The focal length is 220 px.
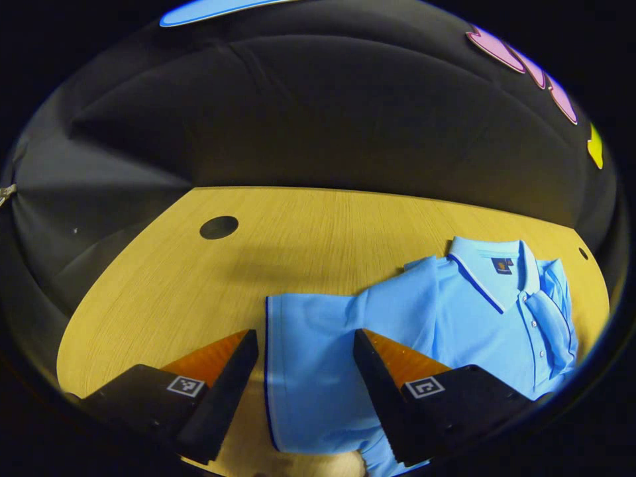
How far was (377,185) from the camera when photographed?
289 mm

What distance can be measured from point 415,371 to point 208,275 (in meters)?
0.176

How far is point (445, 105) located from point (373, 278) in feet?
0.782

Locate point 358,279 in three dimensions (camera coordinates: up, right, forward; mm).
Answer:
(-39, 34, 174)

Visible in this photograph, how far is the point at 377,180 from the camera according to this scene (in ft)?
0.922

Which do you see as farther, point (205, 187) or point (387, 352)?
point (205, 187)

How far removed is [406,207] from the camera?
0.270 meters

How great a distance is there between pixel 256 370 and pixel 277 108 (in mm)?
279

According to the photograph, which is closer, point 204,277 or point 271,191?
point 204,277

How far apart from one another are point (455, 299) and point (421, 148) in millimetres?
206

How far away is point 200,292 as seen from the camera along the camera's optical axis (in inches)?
6.01

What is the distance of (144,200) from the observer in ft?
0.897

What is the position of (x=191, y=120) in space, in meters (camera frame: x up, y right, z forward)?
(0.174, -0.159, 0.195)

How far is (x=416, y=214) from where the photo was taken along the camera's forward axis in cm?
25.6

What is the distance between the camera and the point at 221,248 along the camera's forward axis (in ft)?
0.644

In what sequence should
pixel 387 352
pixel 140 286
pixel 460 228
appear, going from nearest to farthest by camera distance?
1. pixel 387 352
2. pixel 140 286
3. pixel 460 228

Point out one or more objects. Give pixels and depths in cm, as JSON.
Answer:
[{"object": "pale wooden bench", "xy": [309, 224], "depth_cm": 23.0}, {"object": "outstretched sleeve", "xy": [309, 345], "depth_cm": 12.1}]

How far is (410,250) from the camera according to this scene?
202 millimetres
